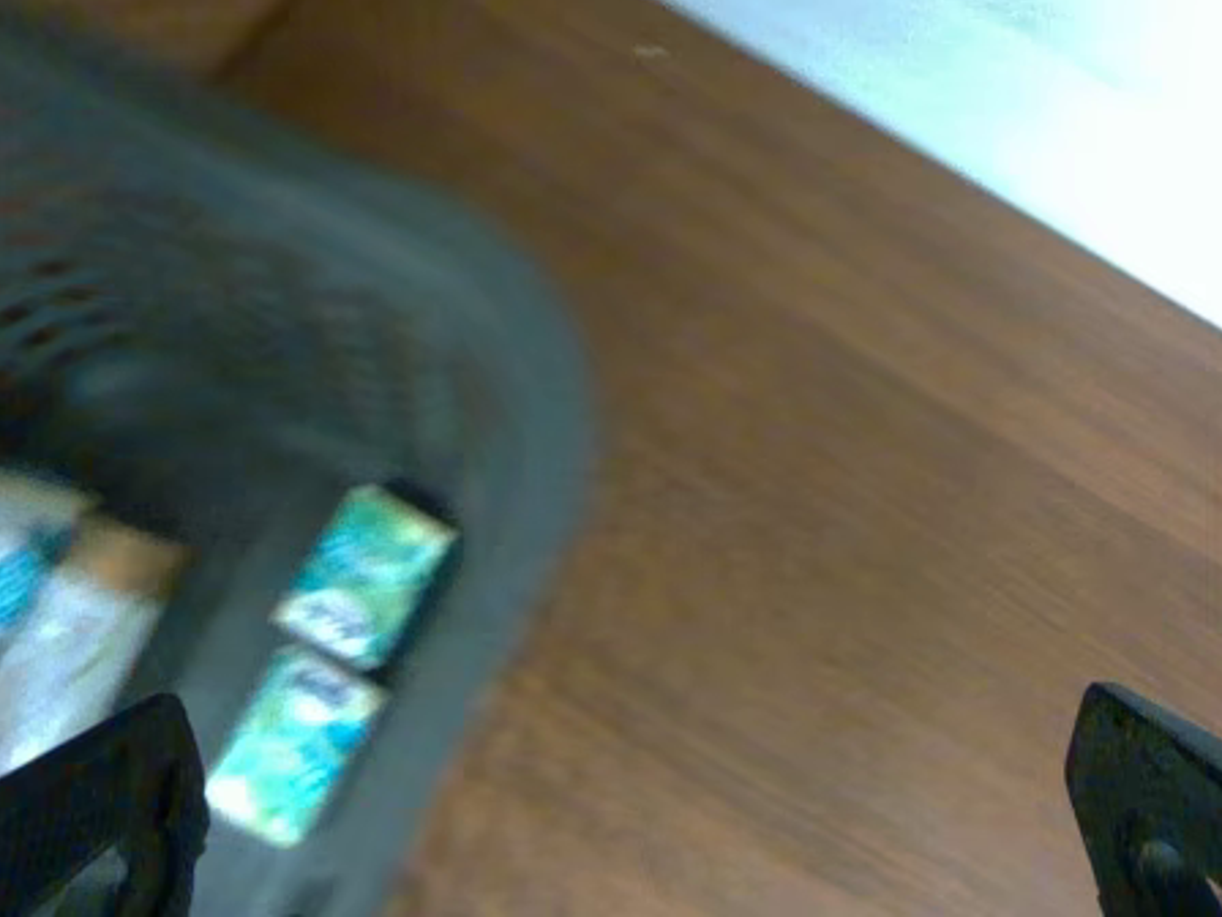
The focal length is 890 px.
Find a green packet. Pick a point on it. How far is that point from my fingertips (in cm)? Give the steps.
Where the fingertips would meet: pixel (633, 741), depth ~ 9.5 cm
Green packet: pixel (295, 740), depth ~ 41.1 cm
Ahead = object depth - fingertip depth = 41.1 - 9.5 = 31.6 cm
Right of the fingertips ~ -16.1 cm
Down from the fingertips ~ 11.2 cm
Distance = sqrt(ahead**2 + right**2 + down**2) = sqrt(31.6**2 + (-16.1)**2 + 11.2**2) = 37.2 cm
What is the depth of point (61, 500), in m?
0.428
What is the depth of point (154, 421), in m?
0.458
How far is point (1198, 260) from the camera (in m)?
0.542
